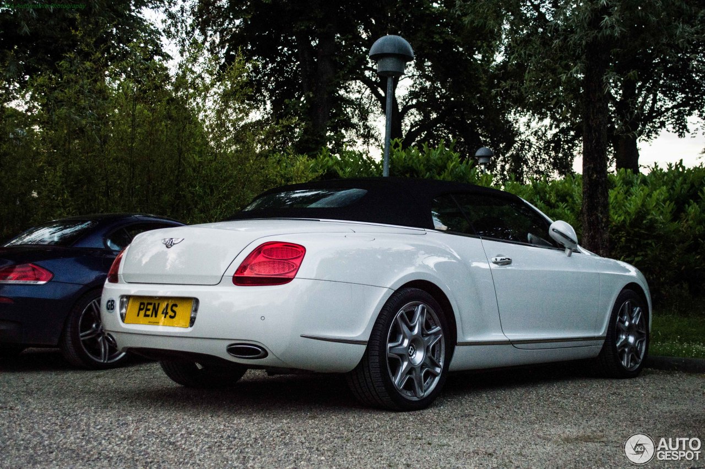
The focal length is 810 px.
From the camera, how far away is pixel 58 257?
6719mm

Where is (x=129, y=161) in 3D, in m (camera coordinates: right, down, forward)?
(-2.74, -0.90, 9.93)

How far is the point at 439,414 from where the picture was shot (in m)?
4.78

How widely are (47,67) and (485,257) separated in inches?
749

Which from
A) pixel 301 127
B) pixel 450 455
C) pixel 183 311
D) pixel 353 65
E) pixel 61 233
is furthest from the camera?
pixel 353 65

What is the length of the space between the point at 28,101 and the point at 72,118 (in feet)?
3.45

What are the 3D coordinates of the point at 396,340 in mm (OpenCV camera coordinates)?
(256, 621, 4730)

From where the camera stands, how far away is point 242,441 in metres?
3.96

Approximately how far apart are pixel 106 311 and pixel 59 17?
13024 mm

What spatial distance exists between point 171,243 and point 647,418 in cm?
300

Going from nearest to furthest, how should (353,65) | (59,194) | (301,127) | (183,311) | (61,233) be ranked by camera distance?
(183,311), (61,233), (59,194), (301,127), (353,65)

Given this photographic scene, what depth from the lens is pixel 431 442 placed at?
4031 millimetres

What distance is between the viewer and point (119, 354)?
701 cm

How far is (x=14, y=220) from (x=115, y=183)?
1256 millimetres

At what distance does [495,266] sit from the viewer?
5.41 meters

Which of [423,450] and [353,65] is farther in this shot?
[353,65]

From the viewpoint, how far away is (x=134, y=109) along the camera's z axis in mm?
9742

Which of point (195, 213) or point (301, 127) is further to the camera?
point (301, 127)

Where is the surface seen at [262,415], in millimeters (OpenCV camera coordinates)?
(-516, 1041, 4668)

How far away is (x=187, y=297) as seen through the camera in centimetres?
447

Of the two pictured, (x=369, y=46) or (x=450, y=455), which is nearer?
(x=450, y=455)

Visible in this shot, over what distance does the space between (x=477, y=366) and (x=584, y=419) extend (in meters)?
0.80

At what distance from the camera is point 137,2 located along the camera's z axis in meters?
19.1
